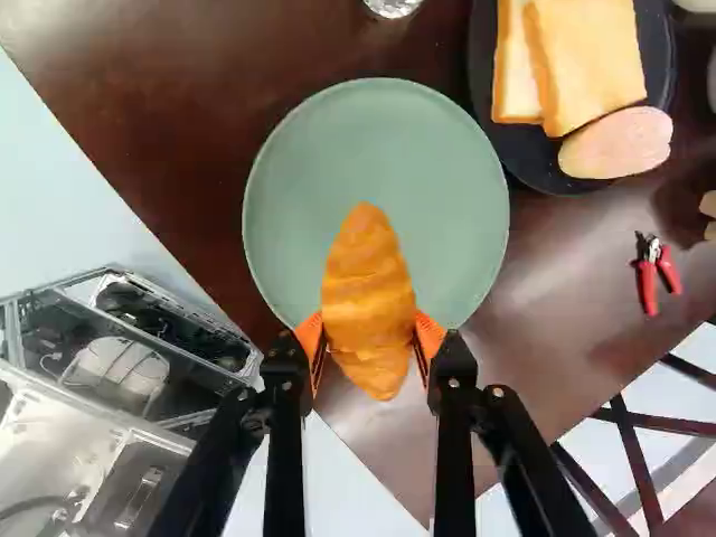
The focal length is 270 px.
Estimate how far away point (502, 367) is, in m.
0.348
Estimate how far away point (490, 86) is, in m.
0.257
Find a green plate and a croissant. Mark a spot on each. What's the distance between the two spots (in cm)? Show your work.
Green plate: pixel (436, 168), depth ≈ 26.2 cm
Croissant: pixel (369, 297), depth ≈ 15.9 cm
Gap across the image ≈ 13.5 cm
Depth gap = 26.2 - 15.9 = 10.3 cm
Straight-line distance = √(gap across the image² + depth gap²) = √(13.5² + 10.3²) = 17.0 cm
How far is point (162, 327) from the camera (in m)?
0.848
